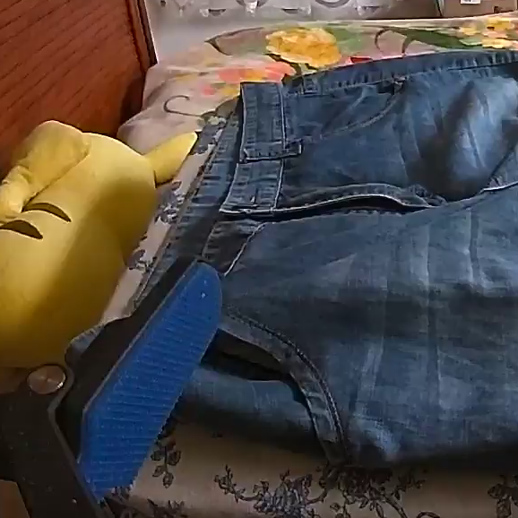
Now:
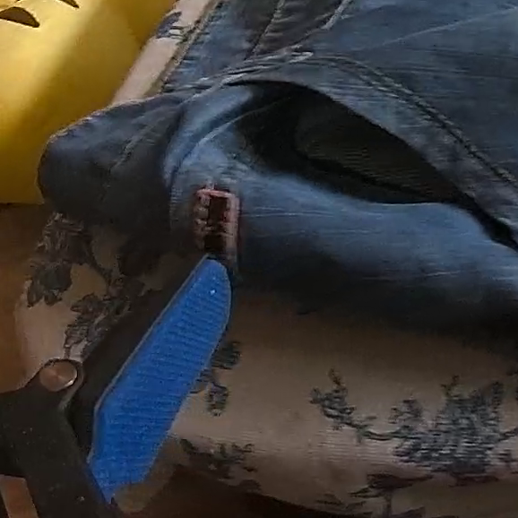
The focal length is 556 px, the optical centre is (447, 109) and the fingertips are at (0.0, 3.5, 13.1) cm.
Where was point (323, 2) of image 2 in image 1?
[228, 251]
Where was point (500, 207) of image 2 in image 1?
[304, 383]
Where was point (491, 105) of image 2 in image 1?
[308, 325]
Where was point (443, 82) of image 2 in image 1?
[276, 316]
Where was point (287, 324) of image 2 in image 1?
[206, 442]
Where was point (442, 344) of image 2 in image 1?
[282, 452]
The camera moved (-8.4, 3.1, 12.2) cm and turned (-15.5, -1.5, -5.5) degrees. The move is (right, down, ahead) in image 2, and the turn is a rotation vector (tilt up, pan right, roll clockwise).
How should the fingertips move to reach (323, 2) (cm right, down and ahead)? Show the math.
Match in image 1: (228, 251)
Lens distortion: too large to triangulate
Depth by eye ≈ 23.0 cm
Right of the camera ≈ -5.3 cm
Down from the camera ≈ -4.6 cm
From the fingertips = (right, down, depth) - fingertips = (-5.3, -4.6, 23.0) - (0.0, 3.5, 13.1) = (-5.3, -8.1, 9.9) cm
Between the fingers? no
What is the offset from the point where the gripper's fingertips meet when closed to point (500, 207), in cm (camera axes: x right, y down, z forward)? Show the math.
Match in image 1: (304, 383)
Lens distortion: too large to triangulate
Depth by eye ≈ 14.3 cm
Right of the camera = (x - centre x) * depth / focal length = (500 - 447) * 14.3 / 556 = 1.4 cm
Down from the camera = (y - centre y) * depth / focal length = (207 - 109) * 14.3 / 556 = 2.5 cm
From the fingertips = (right, down, depth) - fingertips = (1.4, 2.5, 14.3) - (0.0, 3.5, 13.1) = (1.4, -1.0, 1.2) cm
Between the fingers? maybe
